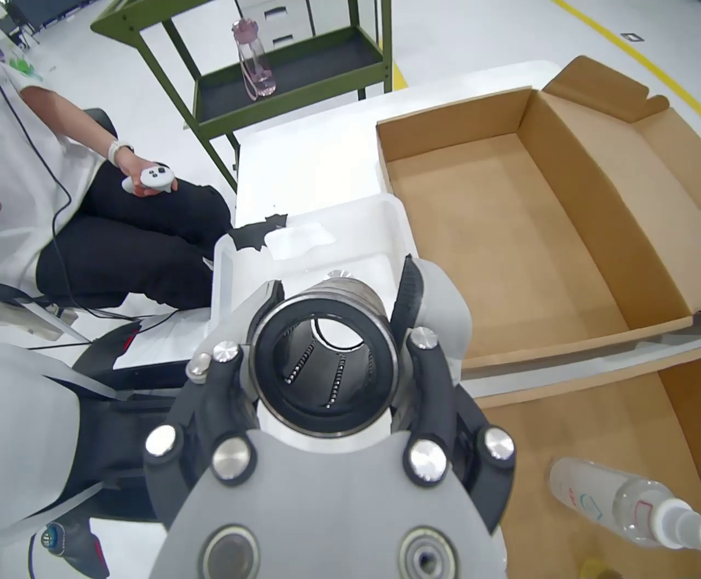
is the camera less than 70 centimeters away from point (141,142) no
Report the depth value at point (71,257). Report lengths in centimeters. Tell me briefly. The depth of point (71,257) is 51.4 centimeters.
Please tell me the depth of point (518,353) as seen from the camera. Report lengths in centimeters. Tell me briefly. Point (518,353) has a depth from the camera of 20.2 centimeters.
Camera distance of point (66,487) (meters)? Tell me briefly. Point (66,487) sits 0.418 meters from the camera.
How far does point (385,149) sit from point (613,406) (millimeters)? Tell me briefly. Taking depth into account, point (613,406) and point (385,149) are 396 millimeters apart.
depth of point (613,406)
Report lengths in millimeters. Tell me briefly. Point (613,406) has a depth from the camera of 217 millimeters.
